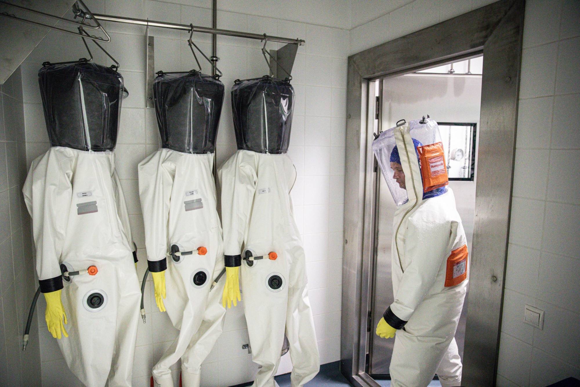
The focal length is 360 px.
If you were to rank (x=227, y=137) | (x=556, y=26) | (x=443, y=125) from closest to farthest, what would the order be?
(x=556, y=26)
(x=227, y=137)
(x=443, y=125)

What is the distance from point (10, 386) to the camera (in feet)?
4.80

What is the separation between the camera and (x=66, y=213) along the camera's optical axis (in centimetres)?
158

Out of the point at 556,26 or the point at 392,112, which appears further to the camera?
the point at 392,112

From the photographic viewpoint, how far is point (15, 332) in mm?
1567

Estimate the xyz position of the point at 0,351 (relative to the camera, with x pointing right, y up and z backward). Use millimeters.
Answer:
(-1088, -594, -1357)

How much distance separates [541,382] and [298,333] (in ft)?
3.93

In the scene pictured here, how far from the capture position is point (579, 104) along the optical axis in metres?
1.29

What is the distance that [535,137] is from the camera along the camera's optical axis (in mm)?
1420

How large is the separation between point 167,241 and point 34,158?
76 cm

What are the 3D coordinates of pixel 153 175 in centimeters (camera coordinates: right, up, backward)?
(-68, 9, -180)

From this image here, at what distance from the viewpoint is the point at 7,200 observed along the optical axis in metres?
1.54

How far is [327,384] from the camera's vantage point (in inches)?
98.7

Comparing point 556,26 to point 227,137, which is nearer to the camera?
point 556,26

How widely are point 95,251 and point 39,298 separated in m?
0.57

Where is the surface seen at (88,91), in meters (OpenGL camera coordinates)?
(-0.88, 0.45, -1.58)

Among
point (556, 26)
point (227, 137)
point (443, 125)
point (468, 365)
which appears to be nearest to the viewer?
point (556, 26)

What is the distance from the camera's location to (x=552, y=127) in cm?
137

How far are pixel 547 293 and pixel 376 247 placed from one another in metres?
1.26

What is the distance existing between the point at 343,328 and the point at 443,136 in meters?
1.59

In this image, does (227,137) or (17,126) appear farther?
(227,137)

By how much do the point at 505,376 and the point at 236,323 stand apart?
151cm

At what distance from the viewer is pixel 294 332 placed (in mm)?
2143
